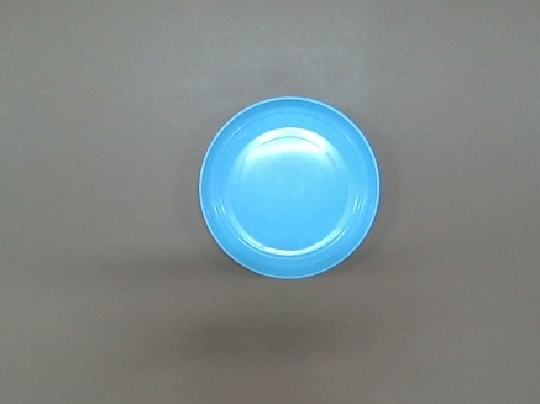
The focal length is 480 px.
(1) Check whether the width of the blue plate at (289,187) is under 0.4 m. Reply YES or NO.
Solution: YES
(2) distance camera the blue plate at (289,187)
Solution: around 539 mm
